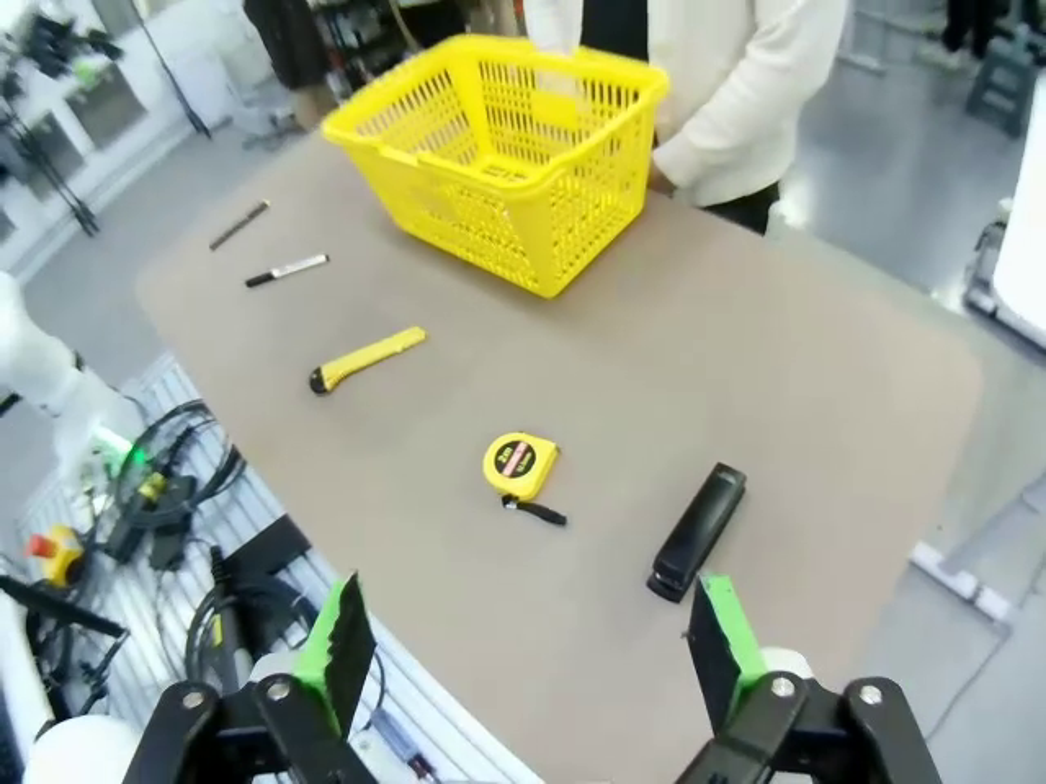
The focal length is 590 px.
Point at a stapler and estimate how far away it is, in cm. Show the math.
Position in the image: (698, 530)
Edge pixels: (658, 595), (733, 469)
Size in the image = sqrt((733 - 658)^2 + (595 - 469)^2) = 147 px
Real size ≈ 12.1 cm
Depth = focal length * real size / size in the image = 590 * 12.1 / 147 = 48.6 cm
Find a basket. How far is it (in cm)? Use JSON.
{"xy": [499, 134], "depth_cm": 79.0}
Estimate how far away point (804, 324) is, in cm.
57.6
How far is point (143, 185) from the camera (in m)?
3.31
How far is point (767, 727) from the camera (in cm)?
8.5
